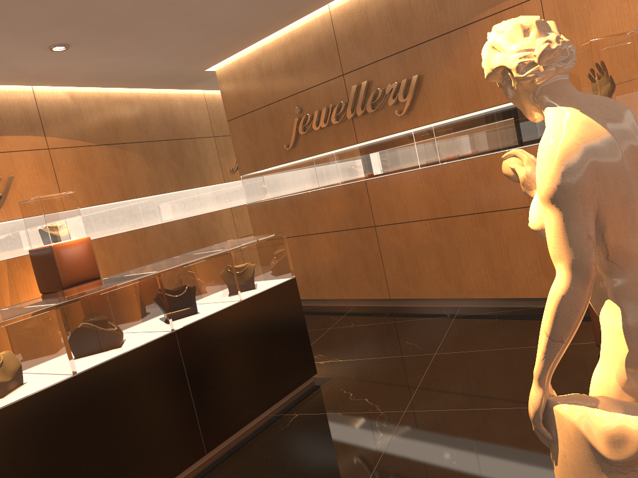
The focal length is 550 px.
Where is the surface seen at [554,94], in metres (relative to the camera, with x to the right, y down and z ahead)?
(0.56, -0.34, 1.30)

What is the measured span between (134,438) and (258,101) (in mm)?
4826

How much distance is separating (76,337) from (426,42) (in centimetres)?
399

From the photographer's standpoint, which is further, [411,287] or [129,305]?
[411,287]

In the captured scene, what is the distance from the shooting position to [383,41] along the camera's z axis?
547cm

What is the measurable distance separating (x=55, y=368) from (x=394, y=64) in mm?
4143

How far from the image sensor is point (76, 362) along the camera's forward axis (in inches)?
110

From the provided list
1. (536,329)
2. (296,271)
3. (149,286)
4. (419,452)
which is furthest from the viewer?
(296,271)

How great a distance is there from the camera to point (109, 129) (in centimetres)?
720

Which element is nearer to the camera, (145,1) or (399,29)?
(145,1)

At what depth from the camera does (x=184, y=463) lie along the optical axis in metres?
3.25

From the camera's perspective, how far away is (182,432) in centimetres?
326

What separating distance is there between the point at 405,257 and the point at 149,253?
3.59m

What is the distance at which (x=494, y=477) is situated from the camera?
261 centimetres

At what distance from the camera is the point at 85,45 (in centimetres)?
536

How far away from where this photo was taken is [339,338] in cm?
542

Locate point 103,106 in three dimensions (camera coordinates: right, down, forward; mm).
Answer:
(-2797, -1715, 7159)

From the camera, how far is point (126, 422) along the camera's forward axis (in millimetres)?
2972

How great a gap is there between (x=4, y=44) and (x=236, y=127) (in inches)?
117

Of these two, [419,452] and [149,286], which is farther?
[149,286]

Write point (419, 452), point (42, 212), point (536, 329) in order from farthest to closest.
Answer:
point (42, 212)
point (536, 329)
point (419, 452)

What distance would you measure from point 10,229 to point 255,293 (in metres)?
3.61

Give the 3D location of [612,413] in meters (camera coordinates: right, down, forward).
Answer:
(0.66, 0.39, 1.23)
